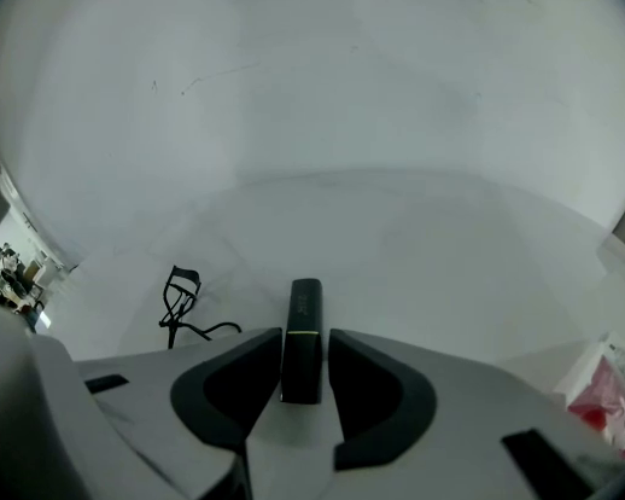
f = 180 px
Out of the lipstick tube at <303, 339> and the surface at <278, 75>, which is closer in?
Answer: The lipstick tube at <303, 339>
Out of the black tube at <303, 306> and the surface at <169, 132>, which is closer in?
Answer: The black tube at <303, 306>
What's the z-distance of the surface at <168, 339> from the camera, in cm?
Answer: 11.8 cm
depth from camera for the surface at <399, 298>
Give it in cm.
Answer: 12.3 cm
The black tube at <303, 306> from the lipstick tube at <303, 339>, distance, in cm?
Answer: 2.2 cm
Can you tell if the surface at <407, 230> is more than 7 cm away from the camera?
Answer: Yes
